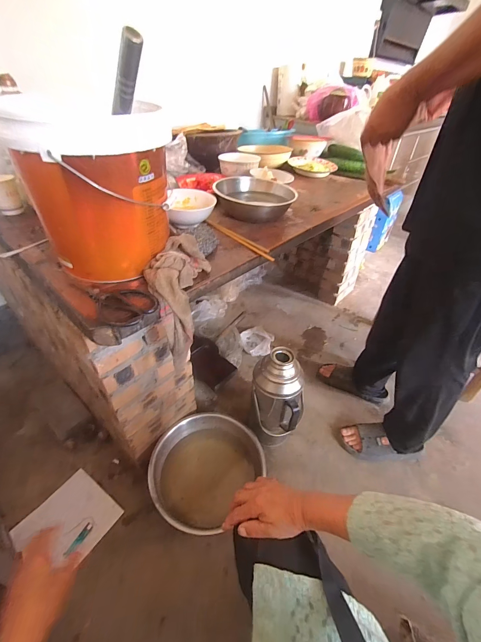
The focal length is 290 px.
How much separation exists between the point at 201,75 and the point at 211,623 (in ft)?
6.77

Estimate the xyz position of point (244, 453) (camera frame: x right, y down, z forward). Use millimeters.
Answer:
(12, 418, 908)

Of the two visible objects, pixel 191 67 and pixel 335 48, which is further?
pixel 335 48

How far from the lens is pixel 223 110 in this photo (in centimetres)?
150.9

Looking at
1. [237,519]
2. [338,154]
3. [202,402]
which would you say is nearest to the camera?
[237,519]

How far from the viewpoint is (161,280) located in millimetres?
525

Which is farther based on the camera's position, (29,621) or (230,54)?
(230,54)

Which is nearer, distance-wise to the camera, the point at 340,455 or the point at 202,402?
the point at 340,455

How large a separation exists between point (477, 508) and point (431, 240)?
0.82m

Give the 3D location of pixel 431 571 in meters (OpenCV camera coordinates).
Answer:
(0.206, 0.270, 0.309)

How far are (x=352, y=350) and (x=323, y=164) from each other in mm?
840

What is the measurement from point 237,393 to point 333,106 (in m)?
1.45

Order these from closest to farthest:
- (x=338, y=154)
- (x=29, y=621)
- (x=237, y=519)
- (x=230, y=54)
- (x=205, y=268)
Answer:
(x=29, y=621) < (x=237, y=519) < (x=205, y=268) < (x=338, y=154) < (x=230, y=54)

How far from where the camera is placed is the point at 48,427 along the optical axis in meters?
0.93

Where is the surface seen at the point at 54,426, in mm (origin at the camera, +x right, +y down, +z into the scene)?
(-604, 343, 929)

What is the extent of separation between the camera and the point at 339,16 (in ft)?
6.46

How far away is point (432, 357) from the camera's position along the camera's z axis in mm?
694

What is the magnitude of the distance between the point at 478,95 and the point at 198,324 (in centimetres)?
106.1

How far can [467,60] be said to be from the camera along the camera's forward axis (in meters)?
0.43

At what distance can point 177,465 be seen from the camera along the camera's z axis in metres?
0.87

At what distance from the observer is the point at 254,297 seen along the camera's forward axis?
1590 millimetres

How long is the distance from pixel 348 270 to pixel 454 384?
0.92 metres

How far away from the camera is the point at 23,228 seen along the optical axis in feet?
2.21
